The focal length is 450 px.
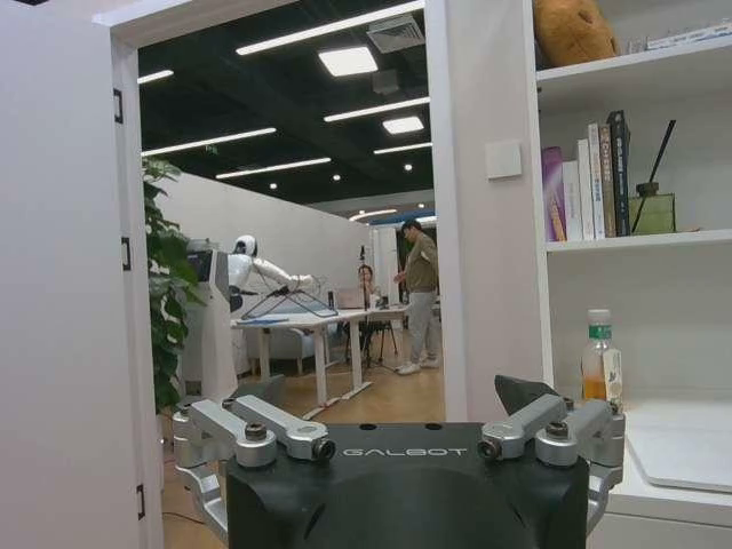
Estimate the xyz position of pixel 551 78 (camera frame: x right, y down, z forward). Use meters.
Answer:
(0.372, -0.401, 0.889)

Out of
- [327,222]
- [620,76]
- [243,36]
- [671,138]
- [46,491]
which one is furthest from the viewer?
[327,222]

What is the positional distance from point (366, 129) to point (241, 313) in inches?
150.84

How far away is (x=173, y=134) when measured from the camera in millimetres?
7374

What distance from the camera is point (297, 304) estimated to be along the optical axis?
4.10 metres

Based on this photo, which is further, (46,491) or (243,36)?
(243,36)

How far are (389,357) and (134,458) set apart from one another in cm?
414.2

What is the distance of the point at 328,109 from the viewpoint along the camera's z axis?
6522 mm

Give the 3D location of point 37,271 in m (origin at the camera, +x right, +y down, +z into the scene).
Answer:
(-0.978, -0.028, 1.356)

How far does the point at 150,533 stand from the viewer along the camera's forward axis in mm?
1652

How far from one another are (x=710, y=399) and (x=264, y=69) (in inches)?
229.63

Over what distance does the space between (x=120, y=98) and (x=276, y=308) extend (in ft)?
8.84

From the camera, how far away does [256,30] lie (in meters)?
4.98

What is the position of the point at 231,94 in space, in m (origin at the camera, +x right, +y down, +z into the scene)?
(-1.670, -2.358, 5.717)

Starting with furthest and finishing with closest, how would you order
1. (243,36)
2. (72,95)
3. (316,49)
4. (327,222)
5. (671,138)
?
(327,222)
(316,49)
(243,36)
(72,95)
(671,138)

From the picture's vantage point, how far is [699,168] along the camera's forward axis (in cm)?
100.5

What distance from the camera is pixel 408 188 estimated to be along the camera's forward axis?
628.0cm

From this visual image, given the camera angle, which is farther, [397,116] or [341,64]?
[397,116]

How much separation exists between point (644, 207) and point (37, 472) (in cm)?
174.5

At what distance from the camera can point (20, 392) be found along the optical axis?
1302 mm

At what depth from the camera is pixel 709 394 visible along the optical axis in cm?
97.7

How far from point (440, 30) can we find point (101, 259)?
1279 millimetres

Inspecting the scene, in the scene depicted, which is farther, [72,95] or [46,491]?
[72,95]
